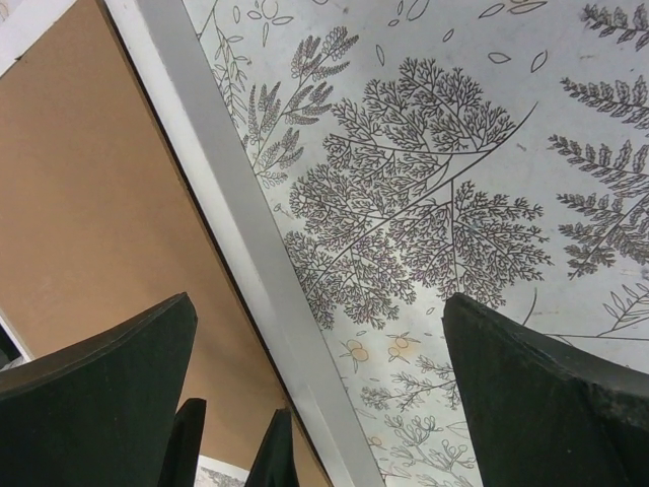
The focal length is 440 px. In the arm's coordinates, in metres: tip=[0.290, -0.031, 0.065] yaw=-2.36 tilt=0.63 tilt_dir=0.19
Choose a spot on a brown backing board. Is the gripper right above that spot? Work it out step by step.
Brown backing board: pixel (49, 183)
Going straight down, the gripper lands at: (390, 227)
Error right in the image ≈ -0.229 m
Error up in the image ≈ -0.016 m (measured parallel to the ground, though from here the point appears above the landing spot)
Image right, in the arm's axes = (cos(yaw), sin(yaw)) = (cos(-2.36), sin(-2.36)) = (-0.710, -0.704)
Image up, in the arm's axes = (-sin(yaw), cos(yaw)) = (0.704, -0.710)
Move = error right * image right + error up * image up = -0.229 * (-0.710, -0.704) + (-0.016) * (0.704, -0.710) = (0.151, 0.173) m
Target = tip + move = (0.290, -0.031) + (0.151, 0.173) = (0.441, 0.142) m
Length of the move = sqrt(0.151^2 + 0.173^2) = 0.230 m
Lined up (within 0.02 m)? 0.230 >= 0.02, so no
